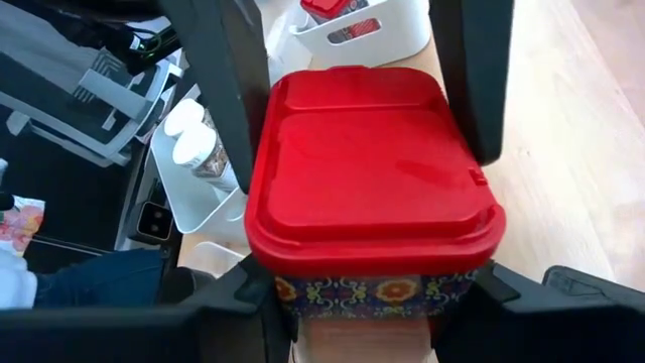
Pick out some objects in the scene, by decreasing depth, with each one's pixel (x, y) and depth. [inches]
white plastic bin: [196, 206]; 14.3 in
white-capped spice jar: [186, 112]; 13.3 in
white plastic bin: [405, 30]; 12.8 in
white-capped spice jar: [199, 148]; 11.8 in
red-lidded container: [368, 199]; 2.3 in

